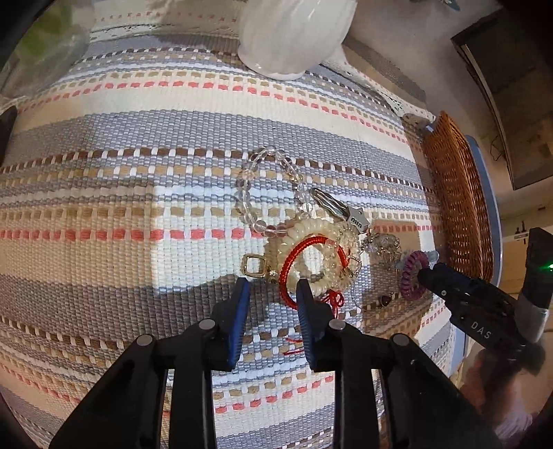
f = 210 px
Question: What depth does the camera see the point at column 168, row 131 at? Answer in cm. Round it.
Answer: 13

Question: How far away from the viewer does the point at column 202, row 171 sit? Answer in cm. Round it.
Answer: 13

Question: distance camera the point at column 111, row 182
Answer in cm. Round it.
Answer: 11

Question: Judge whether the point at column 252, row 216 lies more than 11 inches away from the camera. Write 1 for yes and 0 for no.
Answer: 0

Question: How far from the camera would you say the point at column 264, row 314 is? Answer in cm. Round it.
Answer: 13

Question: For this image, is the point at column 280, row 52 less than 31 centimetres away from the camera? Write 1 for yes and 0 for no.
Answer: 1

